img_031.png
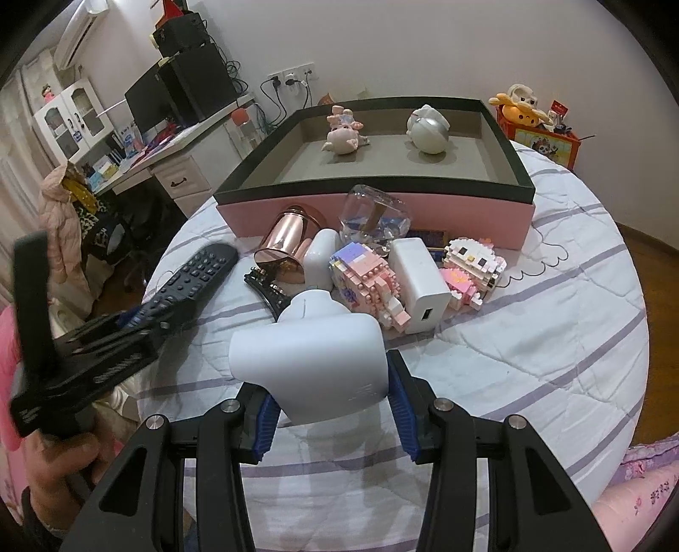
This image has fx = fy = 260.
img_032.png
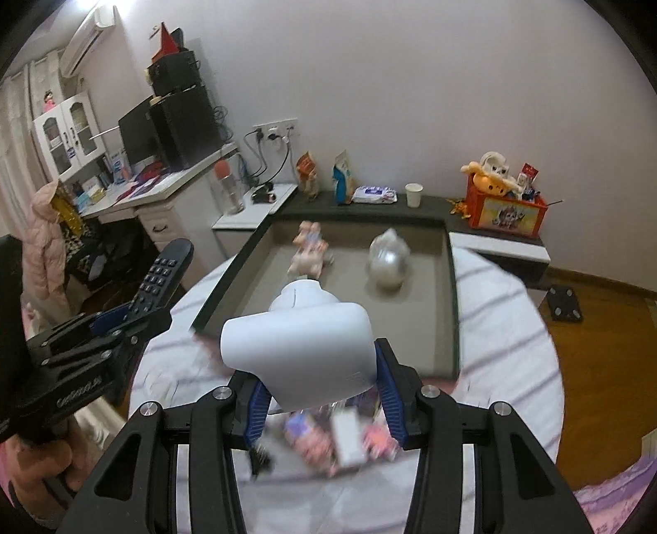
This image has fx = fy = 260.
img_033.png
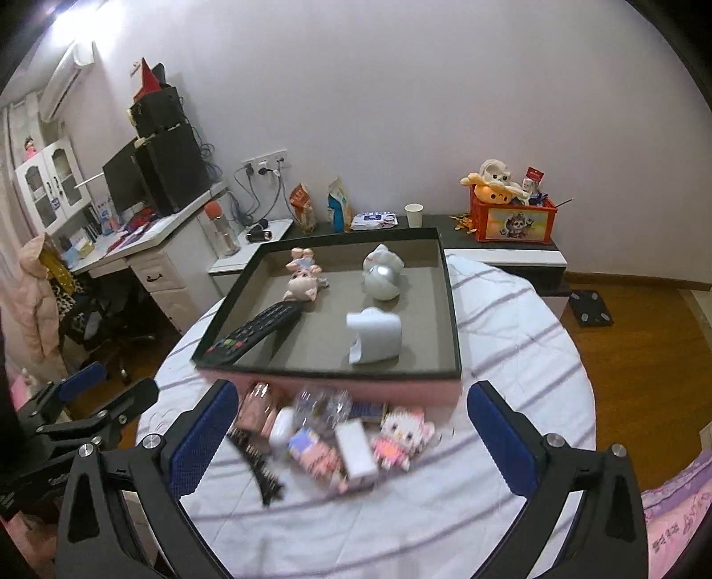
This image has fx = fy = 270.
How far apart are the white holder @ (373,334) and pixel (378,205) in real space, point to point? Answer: 103.8 cm.
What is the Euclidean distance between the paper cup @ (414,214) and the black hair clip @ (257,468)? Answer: 102.9 cm.
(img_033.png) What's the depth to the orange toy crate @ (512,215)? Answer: 83.4 cm.
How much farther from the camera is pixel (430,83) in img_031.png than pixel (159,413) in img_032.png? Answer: 71.7 cm.
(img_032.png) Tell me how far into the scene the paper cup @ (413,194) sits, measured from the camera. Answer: 100.4 cm.
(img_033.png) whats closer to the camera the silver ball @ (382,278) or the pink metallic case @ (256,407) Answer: The pink metallic case.
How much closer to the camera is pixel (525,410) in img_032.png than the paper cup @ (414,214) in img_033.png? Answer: 86.2 cm.
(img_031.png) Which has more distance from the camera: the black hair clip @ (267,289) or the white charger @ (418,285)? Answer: The black hair clip.
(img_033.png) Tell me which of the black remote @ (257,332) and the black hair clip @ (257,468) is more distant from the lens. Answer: The black remote.
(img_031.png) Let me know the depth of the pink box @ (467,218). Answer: 17.0 cm.
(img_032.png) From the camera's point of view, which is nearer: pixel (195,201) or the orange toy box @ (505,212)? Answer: The orange toy box @ (505,212).
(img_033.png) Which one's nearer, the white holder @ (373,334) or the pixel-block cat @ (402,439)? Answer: The pixel-block cat.
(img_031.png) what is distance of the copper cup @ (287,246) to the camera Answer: 18.9 cm.
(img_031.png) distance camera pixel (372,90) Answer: 88.7 cm.
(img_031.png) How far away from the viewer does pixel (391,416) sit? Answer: 13.4 cm.
